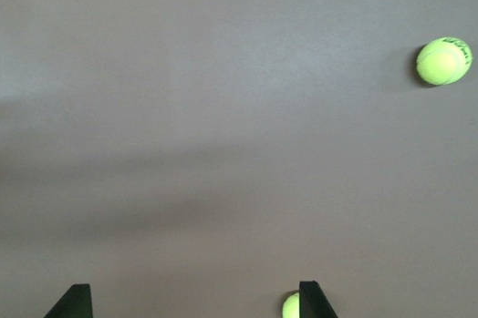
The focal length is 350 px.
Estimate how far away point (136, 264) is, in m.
0.632
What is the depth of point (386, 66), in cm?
54.1
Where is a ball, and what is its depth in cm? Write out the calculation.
Position in the image: (445, 59)
Edges: (434, 41), (454, 81)
Span in the image = sqrt((454 - 434)^2 + (81 - 41)^2) = 45 px
Actual span ≈ 6.3 cm
Depth = focal length * actual span / span in the image = 350 * 6.3 / 45 = 49.0 cm
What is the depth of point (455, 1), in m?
0.517
